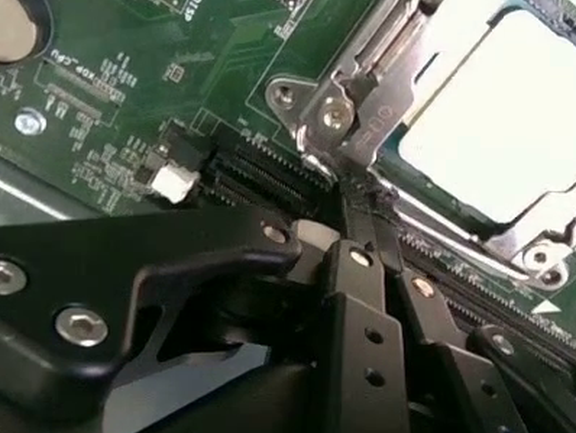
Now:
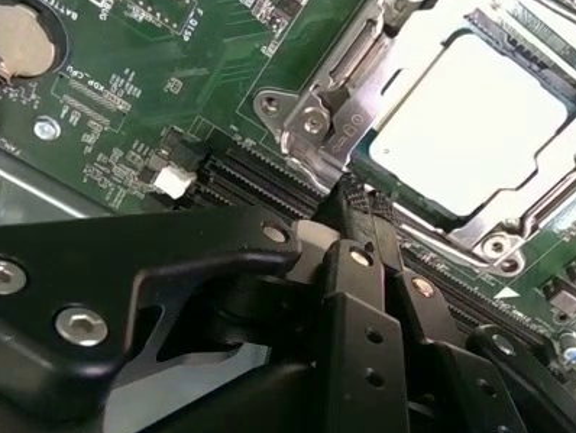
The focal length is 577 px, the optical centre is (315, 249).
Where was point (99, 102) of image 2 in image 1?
[88, 91]
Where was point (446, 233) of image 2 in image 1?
[482, 242]
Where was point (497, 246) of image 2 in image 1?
[539, 257]
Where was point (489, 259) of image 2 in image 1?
[530, 271]
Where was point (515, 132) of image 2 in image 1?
[569, 127]
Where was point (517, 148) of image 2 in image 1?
[569, 145]
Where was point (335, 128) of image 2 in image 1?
[359, 121]
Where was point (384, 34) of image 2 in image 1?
[419, 11]
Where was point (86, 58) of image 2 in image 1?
[73, 41]
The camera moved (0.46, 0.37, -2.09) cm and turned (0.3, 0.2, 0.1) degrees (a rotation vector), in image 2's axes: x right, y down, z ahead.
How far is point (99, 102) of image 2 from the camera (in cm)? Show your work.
Same point in image 1: (88, 91)
Lens distortion: small
With the camera's turn undone = (88, 91) rotated by (-0.3, -0.2, -0.1) degrees = (86, 94)
Disparity in x = 86 - 99 = -13 px
Pixels from centre = 86 - 315 = -229 px
Depth = (focal length * move right - pixels from centre * move ahead) / disparity = (577 * 0.46 - (-229) * (-2.09)) / (-13) = (265.42 - 478.61) / (-13) = -213.19 / (-13) = 16.4 cm
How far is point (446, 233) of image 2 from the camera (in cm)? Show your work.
Same point in image 1: (482, 242)
Lens distortion: small
With the camera's turn undone = (482, 242) rotated by (-0.3, -0.2, -0.1) degrees = (480, 245)
Disparity in x = 480 - 446 = 34 px
Pixels from centre = 480 - 315 = 165 px
Depth = (focal length * move right - pixels from centre * move ahead) / disparity = (577 * 0.46 - 165 * (-2.09)) / 34 = (265.42 - (-344.85)) / 34 = 610.27 / 34 = 17.9 cm
